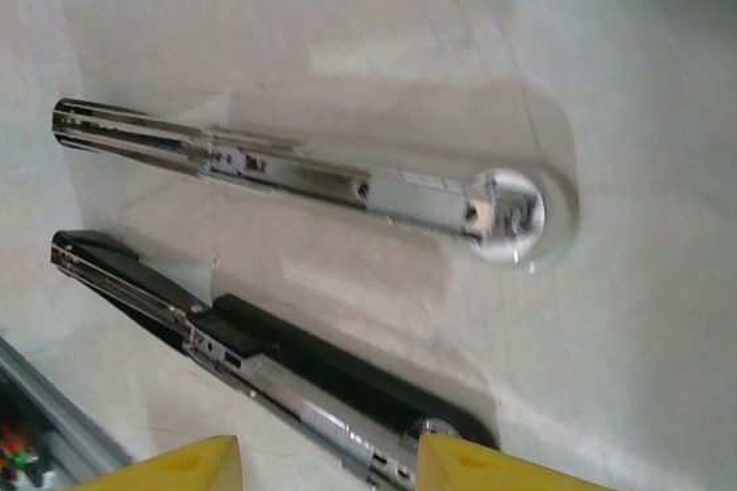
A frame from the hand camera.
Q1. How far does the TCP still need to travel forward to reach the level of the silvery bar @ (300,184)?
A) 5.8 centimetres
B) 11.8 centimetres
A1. B) 11.8 centimetres

